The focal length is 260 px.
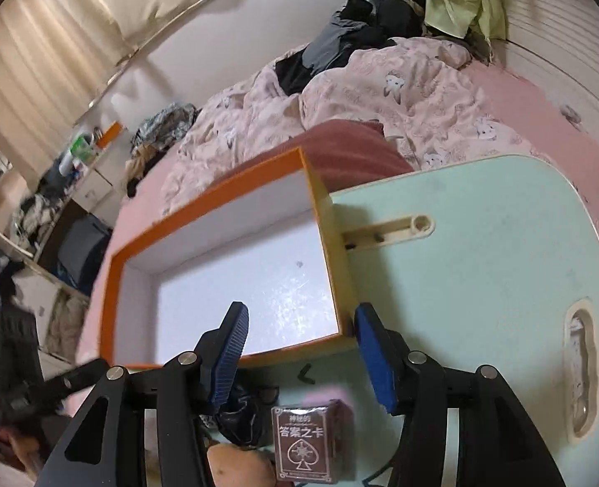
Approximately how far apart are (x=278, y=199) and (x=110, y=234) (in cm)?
169.5

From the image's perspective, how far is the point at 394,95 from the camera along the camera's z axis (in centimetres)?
44.4

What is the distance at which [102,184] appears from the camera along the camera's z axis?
1.081 meters

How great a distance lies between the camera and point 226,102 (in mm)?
850

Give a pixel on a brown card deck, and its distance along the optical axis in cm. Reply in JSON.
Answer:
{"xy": [304, 448], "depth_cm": 11.5}

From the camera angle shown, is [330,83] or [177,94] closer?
[330,83]

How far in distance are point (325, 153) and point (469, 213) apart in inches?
6.68

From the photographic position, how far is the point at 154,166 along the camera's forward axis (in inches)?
46.32

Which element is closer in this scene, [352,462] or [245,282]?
[352,462]

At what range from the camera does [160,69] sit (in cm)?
99.1

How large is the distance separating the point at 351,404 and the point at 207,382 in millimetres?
109

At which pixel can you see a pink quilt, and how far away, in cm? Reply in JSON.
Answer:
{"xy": [383, 91], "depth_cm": 45.0}

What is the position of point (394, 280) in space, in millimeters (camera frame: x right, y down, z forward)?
(64, 25, 163)

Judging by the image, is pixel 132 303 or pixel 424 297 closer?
pixel 424 297

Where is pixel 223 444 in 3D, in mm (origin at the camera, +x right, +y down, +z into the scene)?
(-54, 141, 132)

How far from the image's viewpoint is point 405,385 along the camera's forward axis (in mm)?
66

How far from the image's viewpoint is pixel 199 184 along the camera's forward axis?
557 mm

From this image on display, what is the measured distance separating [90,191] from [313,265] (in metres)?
1.560

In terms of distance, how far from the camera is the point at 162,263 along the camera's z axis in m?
0.249
